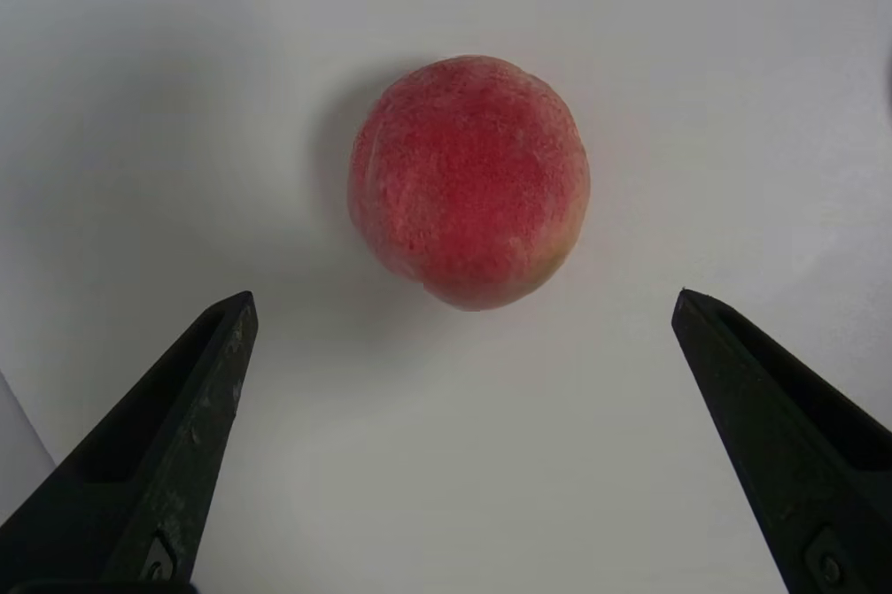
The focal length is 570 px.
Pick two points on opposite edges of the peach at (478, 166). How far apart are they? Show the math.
Physical size ≈ 6.6 cm
Opposite edges: (413, 280), (532, 75)
Apparent size = √((532 − 413)² + (280 − 75)²) = 237 px
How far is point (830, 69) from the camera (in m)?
0.182
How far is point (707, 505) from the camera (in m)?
0.226
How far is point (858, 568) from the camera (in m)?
0.072
